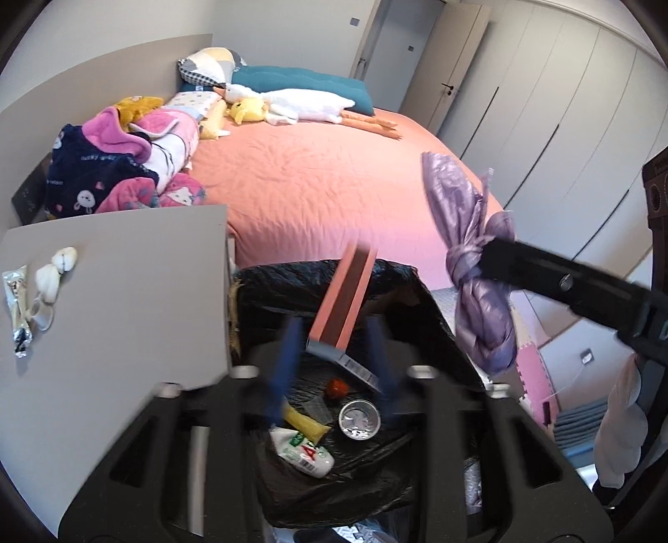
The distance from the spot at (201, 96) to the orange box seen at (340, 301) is 1547 millimeters.
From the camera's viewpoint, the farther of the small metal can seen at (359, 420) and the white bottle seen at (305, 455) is the small metal can.
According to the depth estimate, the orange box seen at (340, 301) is 115 millimeters from the camera.
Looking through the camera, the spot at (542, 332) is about 1400 millimeters away.
